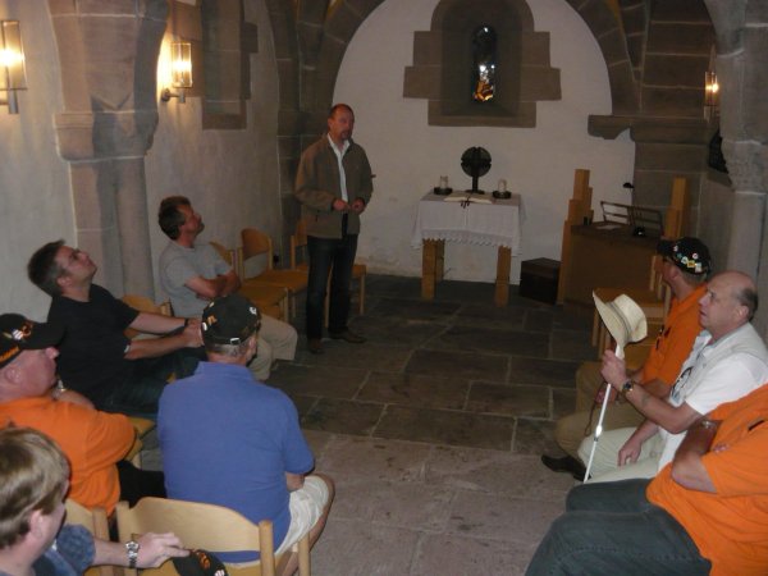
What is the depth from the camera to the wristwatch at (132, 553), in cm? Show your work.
Edges: (131, 540), (135, 568)
Physical size across the view ≈ 7.3 cm
Size in pixels = √((135 − 131)² + (568 − 540)²) = 28 px
Focal length ≈ 730 px
Depth = focal length × physical size / size in pixels = 730 × 7.3 / 28 = 190.3 cm
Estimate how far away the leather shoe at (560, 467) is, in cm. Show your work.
Edges: (540, 457), (585, 472)
Physical size across the view ≈ 23.2 cm
Size in pixels = √((585 − 540)² + (472 − 457)²) = 47 px
Depth = focal length × physical size / size in pixels = 730 × 23.2 / 47 = 360.3 cm
